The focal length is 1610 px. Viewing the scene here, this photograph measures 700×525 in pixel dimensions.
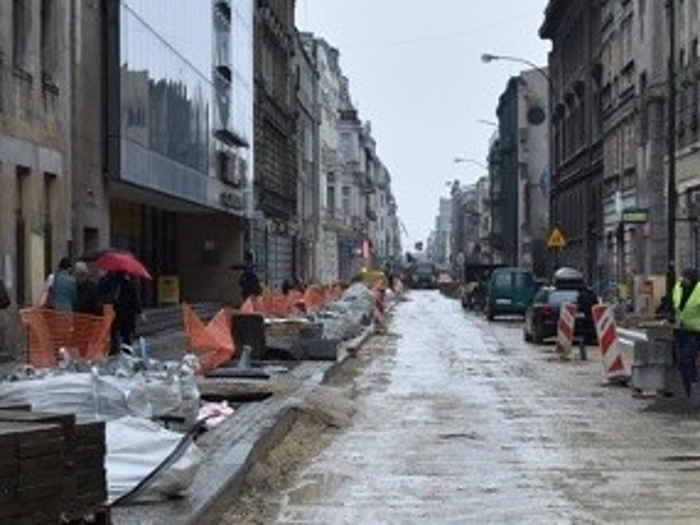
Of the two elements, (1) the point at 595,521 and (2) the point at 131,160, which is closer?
(1) the point at 595,521

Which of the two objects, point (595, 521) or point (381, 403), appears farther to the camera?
point (381, 403)

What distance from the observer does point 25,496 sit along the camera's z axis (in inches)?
320

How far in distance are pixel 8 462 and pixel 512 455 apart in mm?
7559

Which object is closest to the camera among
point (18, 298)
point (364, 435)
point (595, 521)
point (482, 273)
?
point (595, 521)

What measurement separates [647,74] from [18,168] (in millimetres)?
29530

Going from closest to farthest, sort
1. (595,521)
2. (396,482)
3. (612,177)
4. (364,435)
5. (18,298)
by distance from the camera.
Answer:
(595,521)
(396,482)
(364,435)
(18,298)
(612,177)

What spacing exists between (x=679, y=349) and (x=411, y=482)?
8.73 metres

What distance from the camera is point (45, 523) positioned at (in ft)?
27.4

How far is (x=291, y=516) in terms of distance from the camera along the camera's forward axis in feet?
36.3

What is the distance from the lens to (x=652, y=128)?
5075 cm

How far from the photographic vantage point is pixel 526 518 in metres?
10.8

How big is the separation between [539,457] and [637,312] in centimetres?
3293

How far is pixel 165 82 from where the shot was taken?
39.4 meters

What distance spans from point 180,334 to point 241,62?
20.4 m

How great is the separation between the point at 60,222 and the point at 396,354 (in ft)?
26.9

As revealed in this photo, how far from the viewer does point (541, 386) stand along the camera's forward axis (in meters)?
24.1

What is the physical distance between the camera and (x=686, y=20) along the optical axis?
145ft

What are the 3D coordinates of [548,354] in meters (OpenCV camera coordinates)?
(4.20, 1.95, 33.84)

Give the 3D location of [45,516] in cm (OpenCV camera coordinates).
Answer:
(-158, 132, 834)

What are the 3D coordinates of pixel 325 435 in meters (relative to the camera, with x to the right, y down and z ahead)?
(-0.26, 1.80, 16.71)

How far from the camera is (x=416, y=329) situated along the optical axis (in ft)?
160

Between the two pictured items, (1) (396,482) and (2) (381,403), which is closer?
(1) (396,482)
